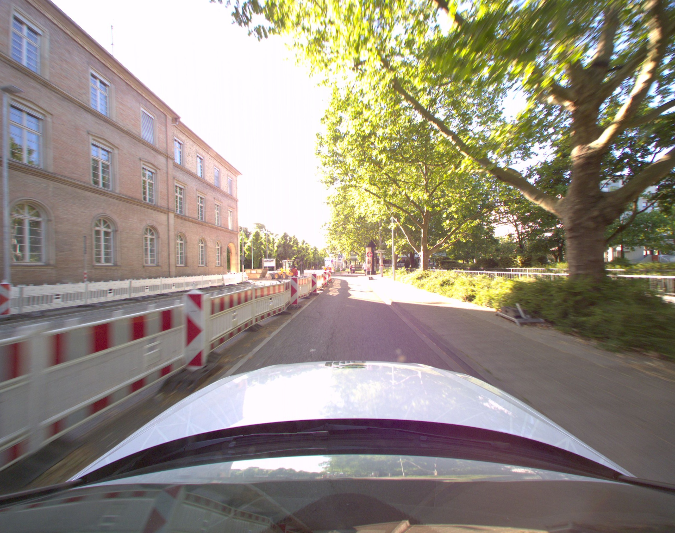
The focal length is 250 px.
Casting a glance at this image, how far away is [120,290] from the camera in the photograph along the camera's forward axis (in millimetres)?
12661

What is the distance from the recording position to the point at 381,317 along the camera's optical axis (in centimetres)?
766

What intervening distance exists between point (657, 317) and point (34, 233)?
2041 cm

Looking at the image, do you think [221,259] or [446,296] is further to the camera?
[221,259]

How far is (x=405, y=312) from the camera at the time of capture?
7.84 metres

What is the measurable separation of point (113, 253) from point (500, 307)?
1937 cm

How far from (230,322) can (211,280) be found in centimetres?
1820

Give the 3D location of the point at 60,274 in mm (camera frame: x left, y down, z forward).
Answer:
(13275, 425, 11908)

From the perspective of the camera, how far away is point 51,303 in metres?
11.4

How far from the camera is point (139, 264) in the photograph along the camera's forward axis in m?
16.4

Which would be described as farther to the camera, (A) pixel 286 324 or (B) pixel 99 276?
(B) pixel 99 276

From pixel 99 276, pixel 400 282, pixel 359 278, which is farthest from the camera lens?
pixel 359 278

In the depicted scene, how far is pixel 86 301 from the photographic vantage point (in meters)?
11.0

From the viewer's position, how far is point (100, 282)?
11593 mm

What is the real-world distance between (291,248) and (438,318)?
52.0 meters

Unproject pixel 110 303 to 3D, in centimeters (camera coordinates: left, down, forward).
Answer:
(1115, 182, 1214)

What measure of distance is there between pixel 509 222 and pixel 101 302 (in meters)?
25.1

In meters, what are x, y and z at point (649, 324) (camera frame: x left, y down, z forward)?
(-4.65, 0.89, 3.83)

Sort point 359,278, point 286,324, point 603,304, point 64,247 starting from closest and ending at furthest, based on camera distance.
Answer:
1. point 603,304
2. point 286,324
3. point 64,247
4. point 359,278

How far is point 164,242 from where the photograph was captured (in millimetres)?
18651

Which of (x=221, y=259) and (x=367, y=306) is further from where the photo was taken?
(x=221, y=259)

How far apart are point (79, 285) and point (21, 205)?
4.29m

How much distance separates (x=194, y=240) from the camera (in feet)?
74.6
